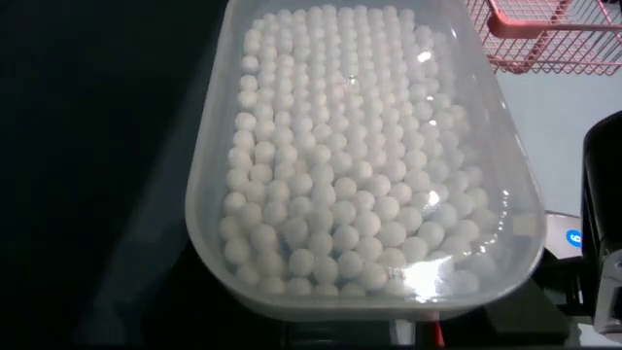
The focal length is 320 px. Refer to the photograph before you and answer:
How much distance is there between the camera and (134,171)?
170 millimetres

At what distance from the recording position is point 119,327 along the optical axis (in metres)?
0.137

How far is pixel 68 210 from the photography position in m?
0.157

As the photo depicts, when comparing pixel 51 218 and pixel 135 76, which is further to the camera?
pixel 135 76

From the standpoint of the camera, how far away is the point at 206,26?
0.222 metres

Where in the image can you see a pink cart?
(554,35)

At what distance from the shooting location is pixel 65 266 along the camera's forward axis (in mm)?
146

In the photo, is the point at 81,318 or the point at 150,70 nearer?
the point at 81,318

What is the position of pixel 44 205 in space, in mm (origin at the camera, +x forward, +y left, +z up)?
(157, 130, -13)

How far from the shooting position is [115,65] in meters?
0.201

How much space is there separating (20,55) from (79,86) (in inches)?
1.75

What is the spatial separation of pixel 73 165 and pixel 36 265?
0.052 m

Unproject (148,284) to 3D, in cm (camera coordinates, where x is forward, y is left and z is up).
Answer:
(14.6, 7.4, -4.8)

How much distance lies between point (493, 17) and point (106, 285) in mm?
690

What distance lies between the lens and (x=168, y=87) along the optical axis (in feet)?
0.644

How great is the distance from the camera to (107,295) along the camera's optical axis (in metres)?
0.143

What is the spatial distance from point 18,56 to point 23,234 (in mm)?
120
